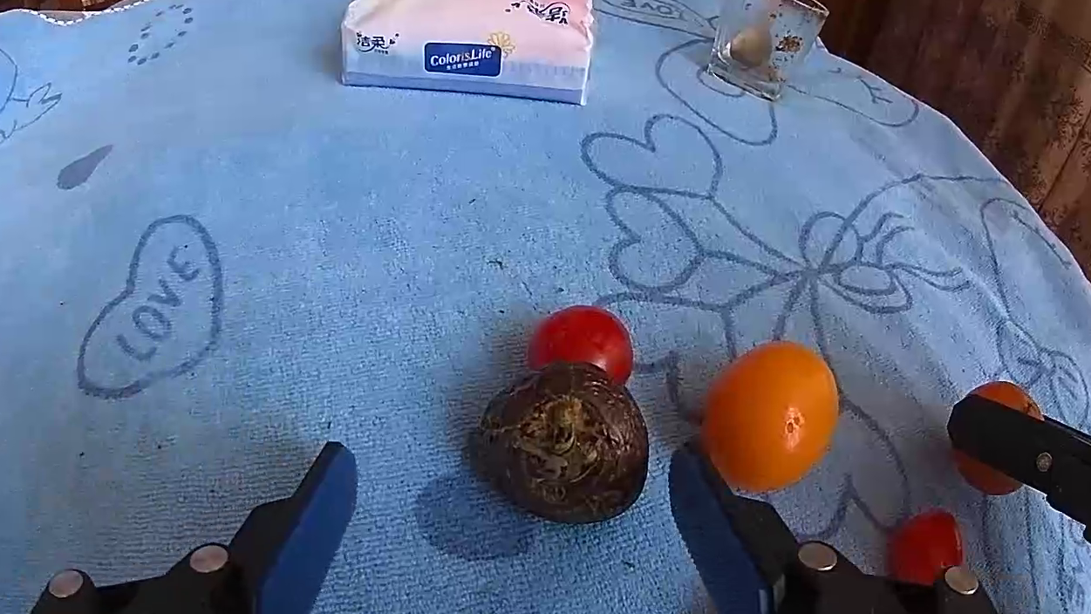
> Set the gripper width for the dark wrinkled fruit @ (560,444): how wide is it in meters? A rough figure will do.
0.04m
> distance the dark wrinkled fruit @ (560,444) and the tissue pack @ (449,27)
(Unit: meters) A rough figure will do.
0.21m
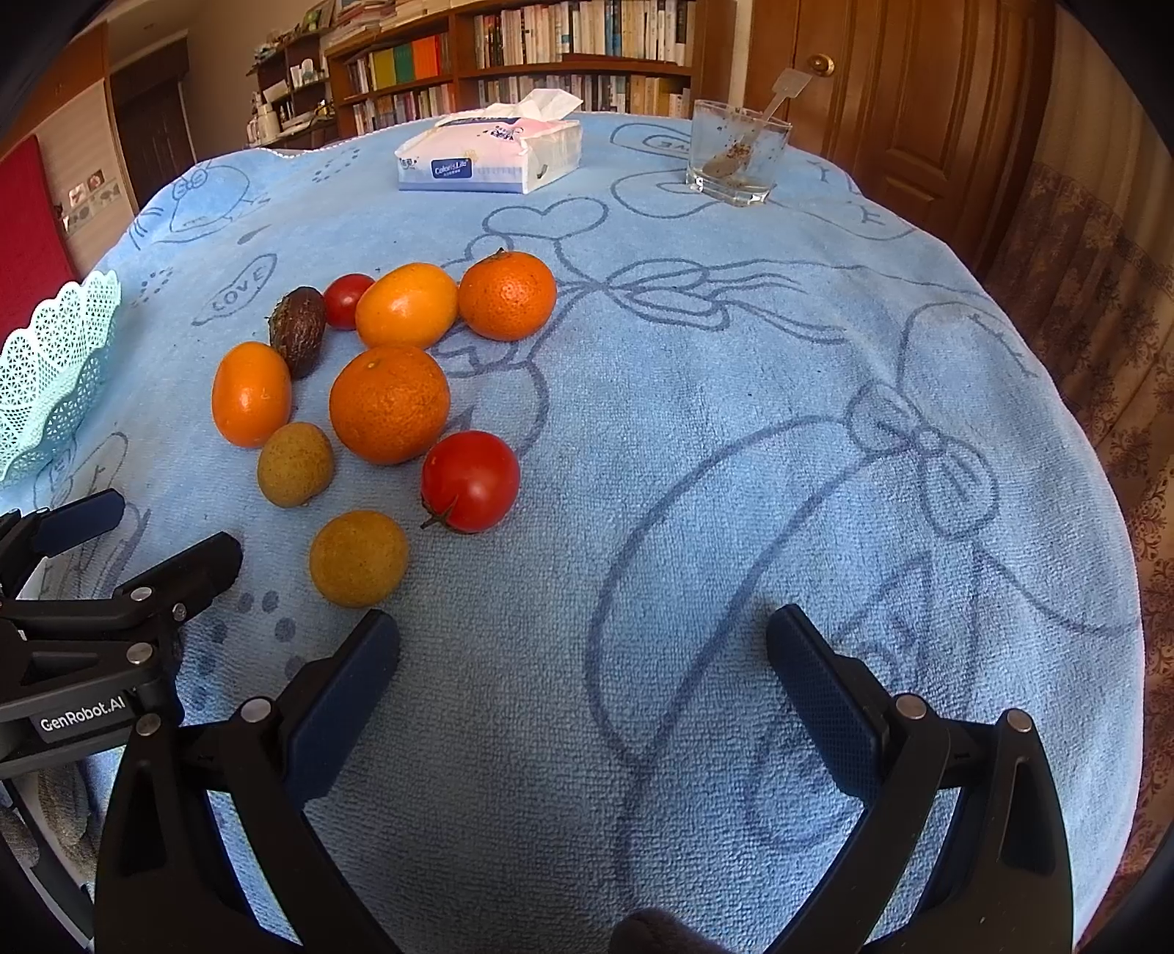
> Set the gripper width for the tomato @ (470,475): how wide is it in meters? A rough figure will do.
0.03m
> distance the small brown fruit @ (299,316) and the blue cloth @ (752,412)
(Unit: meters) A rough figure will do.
0.18m
